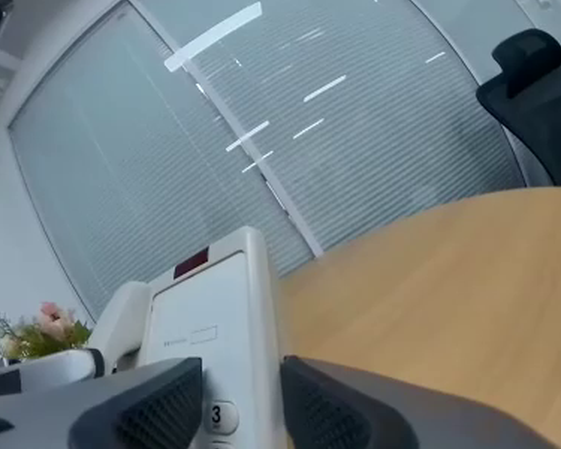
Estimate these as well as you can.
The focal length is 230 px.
The surface at (265, 130) appears at a camera distance of 32.5 inches.
The direct distance between the surface at (416, 127) and the surface at (356, 352) works out to 36.2 inches.
Relative to the camera, the surface at (341, 240) sits at a depth of 33.5 inches.
As far as I can tell, the surface at (353, 198) is 33.4 inches from the camera.
